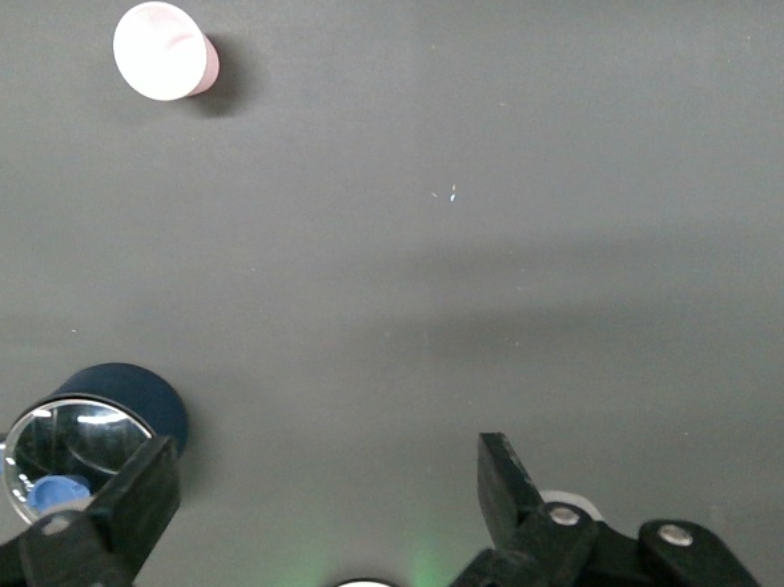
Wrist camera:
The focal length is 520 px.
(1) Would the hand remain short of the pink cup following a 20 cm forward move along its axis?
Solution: yes
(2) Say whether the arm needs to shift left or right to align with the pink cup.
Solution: left
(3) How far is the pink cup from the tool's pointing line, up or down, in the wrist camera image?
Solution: up: 22.1 cm
